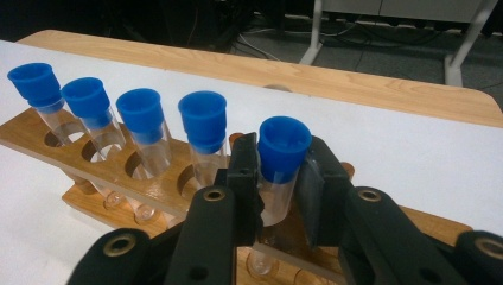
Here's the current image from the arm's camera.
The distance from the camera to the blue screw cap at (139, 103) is 10.2 centimetres.
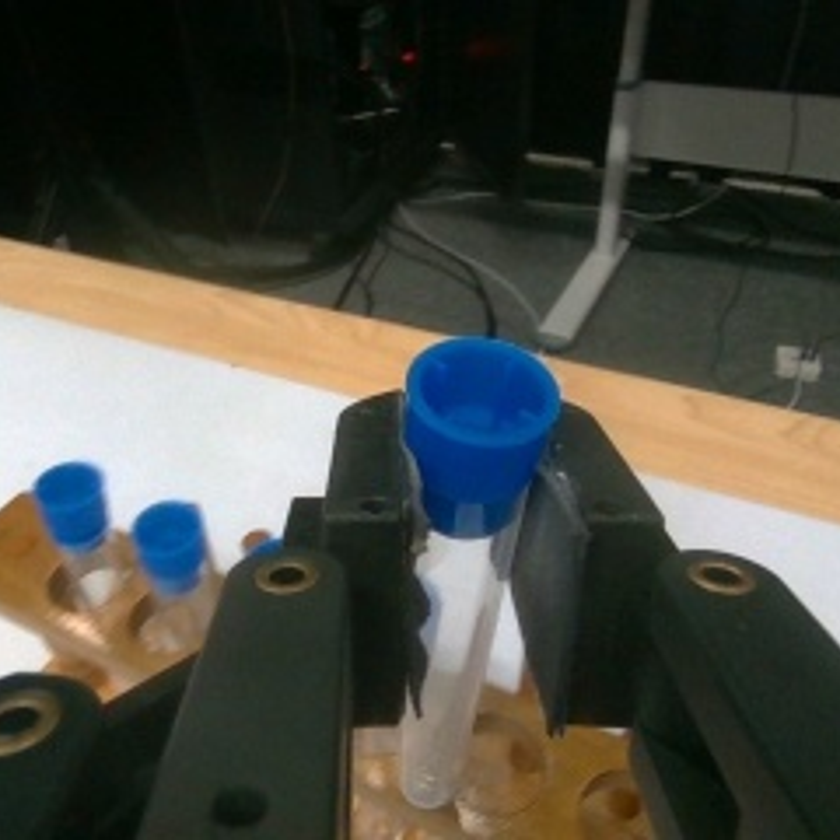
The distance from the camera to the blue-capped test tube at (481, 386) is 8.0 centimetres.
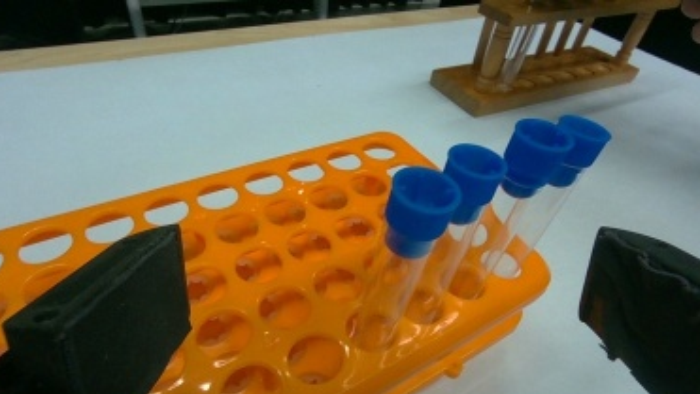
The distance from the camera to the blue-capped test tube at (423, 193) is 9.7 centimetres.
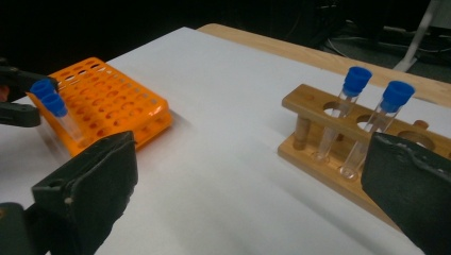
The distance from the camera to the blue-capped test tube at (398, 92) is 15.5 centimetres.
